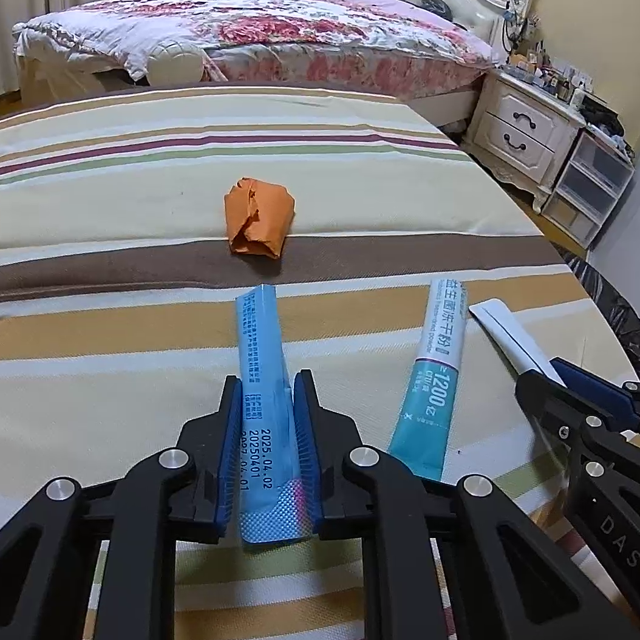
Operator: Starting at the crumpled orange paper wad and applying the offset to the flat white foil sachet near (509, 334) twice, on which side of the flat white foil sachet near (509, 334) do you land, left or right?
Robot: right
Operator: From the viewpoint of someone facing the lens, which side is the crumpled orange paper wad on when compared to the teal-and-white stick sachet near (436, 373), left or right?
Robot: right
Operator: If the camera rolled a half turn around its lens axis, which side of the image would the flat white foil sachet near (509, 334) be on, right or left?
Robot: left
